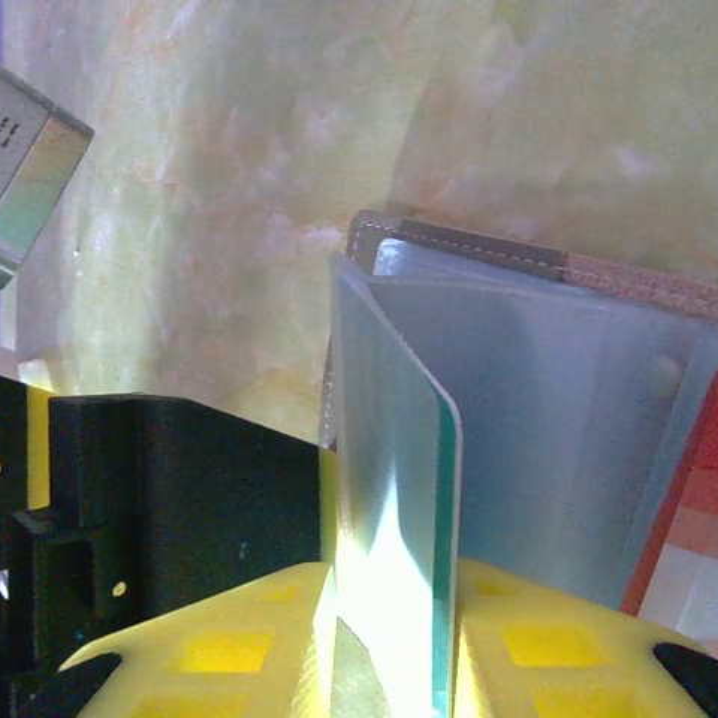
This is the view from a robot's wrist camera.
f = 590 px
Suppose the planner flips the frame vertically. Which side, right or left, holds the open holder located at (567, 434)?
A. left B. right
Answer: B.
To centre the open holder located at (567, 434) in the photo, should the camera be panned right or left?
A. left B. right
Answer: B.
